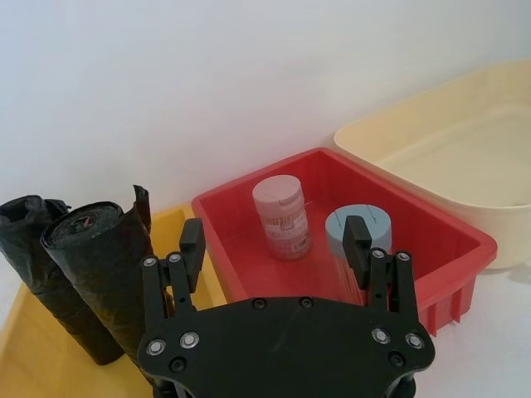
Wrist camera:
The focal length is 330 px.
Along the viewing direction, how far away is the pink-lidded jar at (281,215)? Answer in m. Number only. 0.34
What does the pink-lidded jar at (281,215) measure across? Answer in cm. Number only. 5
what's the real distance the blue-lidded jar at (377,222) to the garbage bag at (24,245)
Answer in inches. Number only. 10
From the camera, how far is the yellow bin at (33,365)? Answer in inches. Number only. 11
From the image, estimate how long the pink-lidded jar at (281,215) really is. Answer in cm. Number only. 10
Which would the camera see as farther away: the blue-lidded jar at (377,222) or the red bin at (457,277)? blue-lidded jar
